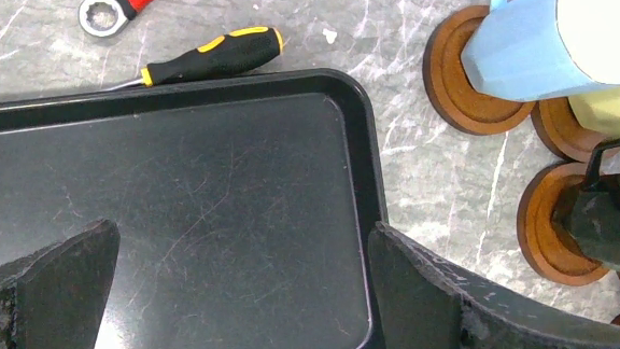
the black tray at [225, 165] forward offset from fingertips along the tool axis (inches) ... 5.8
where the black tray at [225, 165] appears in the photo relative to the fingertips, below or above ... above
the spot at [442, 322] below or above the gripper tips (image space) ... below
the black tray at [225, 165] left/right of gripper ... left
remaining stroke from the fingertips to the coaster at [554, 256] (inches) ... 4.8
